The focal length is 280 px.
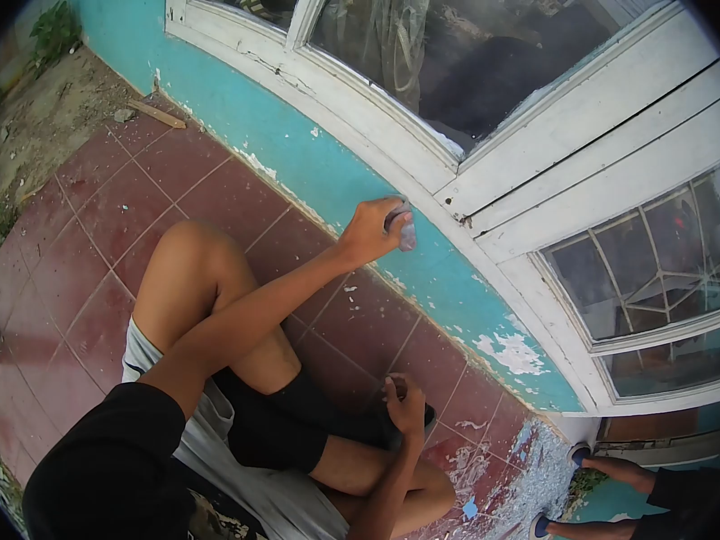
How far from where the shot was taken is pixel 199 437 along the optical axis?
278 millimetres

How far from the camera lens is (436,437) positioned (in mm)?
582

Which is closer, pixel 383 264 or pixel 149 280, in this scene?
pixel 149 280

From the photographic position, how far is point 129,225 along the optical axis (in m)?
0.432

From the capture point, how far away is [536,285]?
37.2cm

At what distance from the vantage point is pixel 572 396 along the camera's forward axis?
0.527 metres

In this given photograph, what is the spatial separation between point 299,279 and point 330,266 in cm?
4.9

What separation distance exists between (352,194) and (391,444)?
46.4 cm

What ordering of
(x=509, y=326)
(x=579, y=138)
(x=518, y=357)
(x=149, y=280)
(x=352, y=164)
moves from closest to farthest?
(x=579, y=138) < (x=149, y=280) < (x=352, y=164) < (x=509, y=326) < (x=518, y=357)

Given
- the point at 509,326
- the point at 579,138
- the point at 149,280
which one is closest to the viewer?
the point at 579,138

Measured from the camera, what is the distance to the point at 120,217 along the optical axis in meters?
0.426

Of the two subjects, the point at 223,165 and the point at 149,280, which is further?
the point at 223,165

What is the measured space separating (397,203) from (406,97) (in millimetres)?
165

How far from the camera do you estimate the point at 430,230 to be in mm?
436

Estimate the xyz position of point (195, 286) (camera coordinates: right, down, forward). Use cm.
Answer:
(-20.8, 2.0, 30.7)

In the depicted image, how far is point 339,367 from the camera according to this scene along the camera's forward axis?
0.543 meters

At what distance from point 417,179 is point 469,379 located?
0.555 m

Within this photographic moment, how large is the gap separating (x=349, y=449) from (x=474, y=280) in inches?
14.23

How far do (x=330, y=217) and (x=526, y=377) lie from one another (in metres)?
0.641

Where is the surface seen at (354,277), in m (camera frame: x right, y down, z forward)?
(-0.012, 0.017, 0.613)

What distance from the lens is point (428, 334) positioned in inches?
25.53

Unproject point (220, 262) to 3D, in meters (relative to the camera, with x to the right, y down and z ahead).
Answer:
(-0.183, -0.010, 0.330)

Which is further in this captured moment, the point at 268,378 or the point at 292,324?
the point at 292,324
